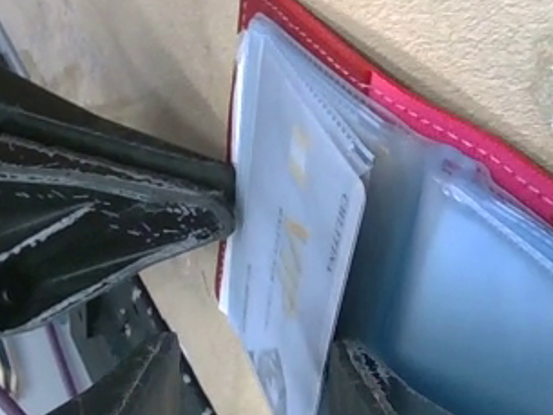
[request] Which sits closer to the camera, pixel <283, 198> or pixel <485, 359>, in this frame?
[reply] pixel <485, 359>
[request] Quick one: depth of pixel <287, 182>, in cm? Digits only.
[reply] 15.2
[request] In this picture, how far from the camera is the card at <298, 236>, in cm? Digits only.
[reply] 14.9
